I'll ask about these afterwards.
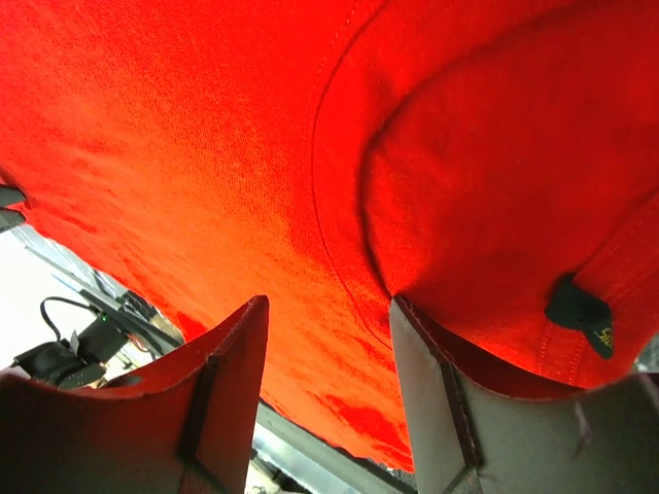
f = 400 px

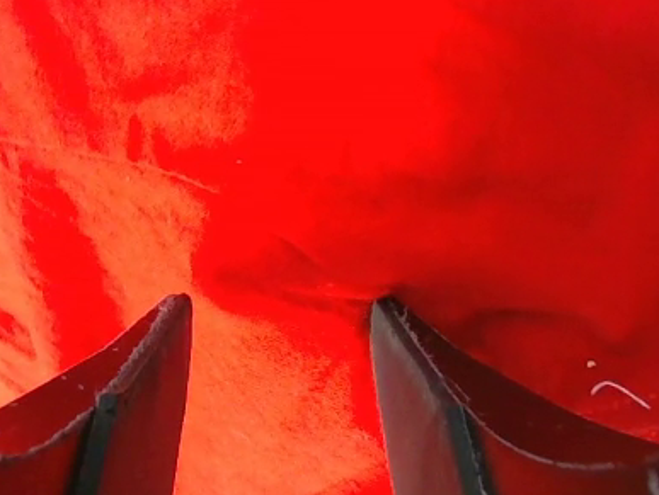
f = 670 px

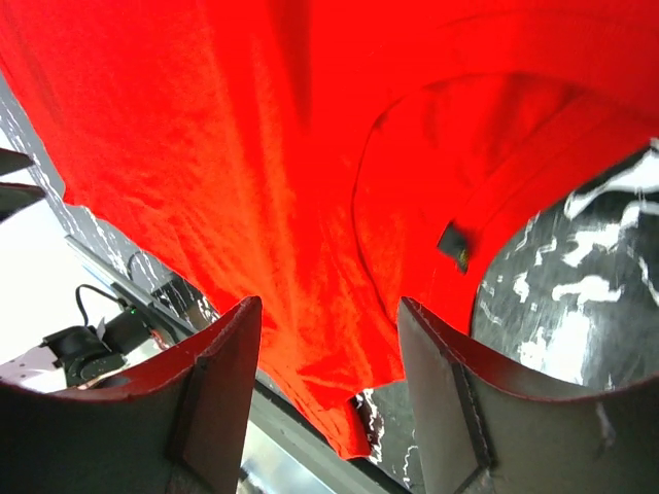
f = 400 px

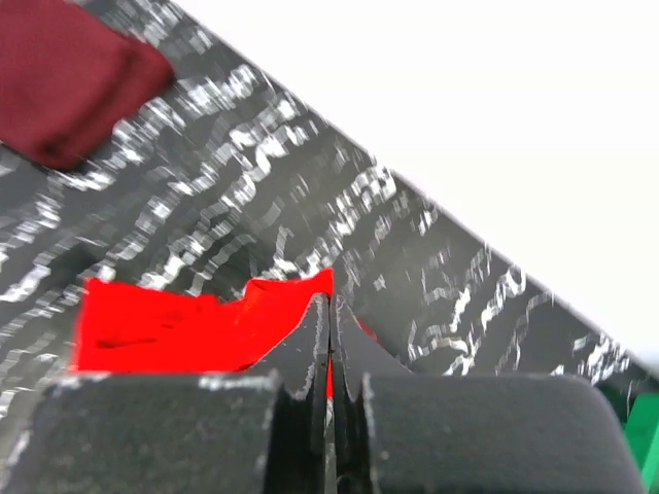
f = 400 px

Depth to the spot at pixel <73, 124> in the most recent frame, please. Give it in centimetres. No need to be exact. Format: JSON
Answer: {"value_cm": 48}
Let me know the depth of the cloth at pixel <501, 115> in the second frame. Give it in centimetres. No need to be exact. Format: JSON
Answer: {"value_cm": 12}
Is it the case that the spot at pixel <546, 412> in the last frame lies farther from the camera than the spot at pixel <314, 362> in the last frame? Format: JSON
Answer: {"value": false}
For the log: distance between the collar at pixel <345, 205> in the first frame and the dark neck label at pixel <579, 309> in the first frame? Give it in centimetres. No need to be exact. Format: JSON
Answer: {"value_cm": 7}
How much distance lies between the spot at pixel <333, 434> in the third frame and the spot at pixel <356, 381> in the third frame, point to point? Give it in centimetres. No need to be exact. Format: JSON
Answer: {"value_cm": 13}
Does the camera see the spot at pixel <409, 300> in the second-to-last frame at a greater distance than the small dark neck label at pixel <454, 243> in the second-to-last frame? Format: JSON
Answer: {"value": false}
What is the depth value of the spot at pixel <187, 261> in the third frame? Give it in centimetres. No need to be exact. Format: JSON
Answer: {"value_cm": 40}
